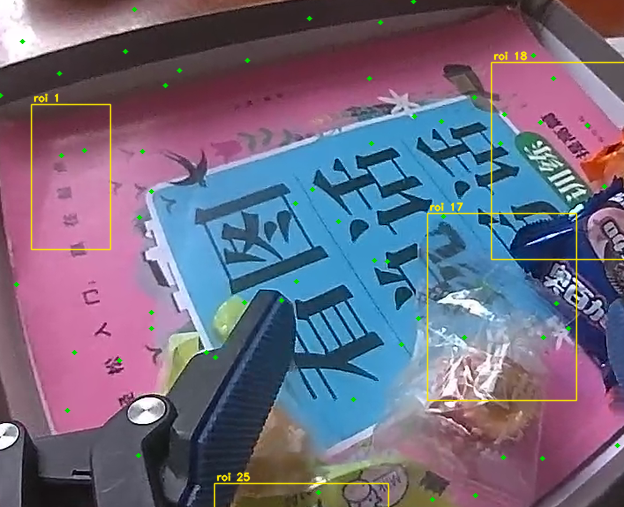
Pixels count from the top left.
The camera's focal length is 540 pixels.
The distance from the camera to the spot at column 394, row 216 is 0.207 meters.
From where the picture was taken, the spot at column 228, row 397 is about 0.092 meters away.
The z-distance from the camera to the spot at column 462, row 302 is 0.155 meters.
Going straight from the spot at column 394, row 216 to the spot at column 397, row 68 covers 0.091 meters.
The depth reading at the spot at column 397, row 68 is 0.255 meters.
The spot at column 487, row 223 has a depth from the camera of 0.209 meters.
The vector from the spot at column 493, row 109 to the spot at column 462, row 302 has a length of 0.133 meters.
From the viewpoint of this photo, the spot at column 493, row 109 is 0.248 meters away.
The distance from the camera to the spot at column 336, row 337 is 0.180 meters.
